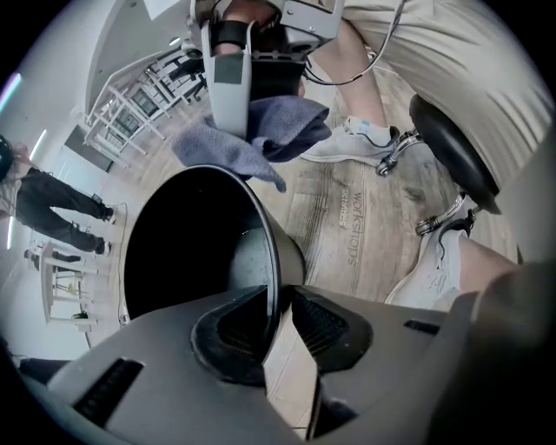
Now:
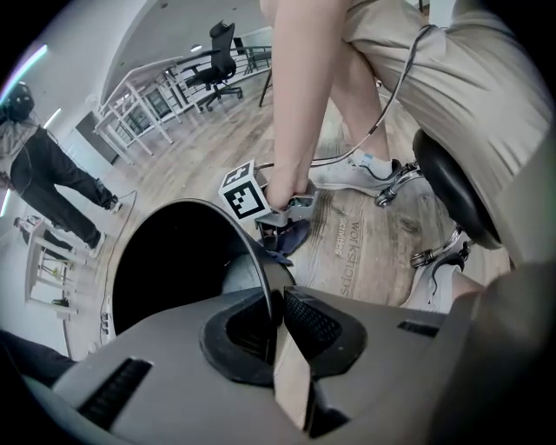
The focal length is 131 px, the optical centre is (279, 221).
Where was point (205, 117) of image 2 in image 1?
[194, 108]
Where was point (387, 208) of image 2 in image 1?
[389, 176]
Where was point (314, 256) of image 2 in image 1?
[318, 230]
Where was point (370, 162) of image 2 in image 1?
[368, 129]
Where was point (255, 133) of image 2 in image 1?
hidden
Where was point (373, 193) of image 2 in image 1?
[374, 162]
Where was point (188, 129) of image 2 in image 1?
[179, 122]
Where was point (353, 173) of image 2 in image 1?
[351, 142]
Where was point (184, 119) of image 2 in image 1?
[173, 113]
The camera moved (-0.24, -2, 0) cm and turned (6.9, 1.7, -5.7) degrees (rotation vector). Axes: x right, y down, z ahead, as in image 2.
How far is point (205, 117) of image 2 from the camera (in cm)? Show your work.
In image 1: (194, 108)
Lens distortion: too large to triangulate
Depth by eye ~ 102.0 cm
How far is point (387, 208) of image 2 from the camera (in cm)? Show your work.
In image 1: (389, 176)
Lens distortion: too large to triangulate
Depth by eye ~ 32.8 cm
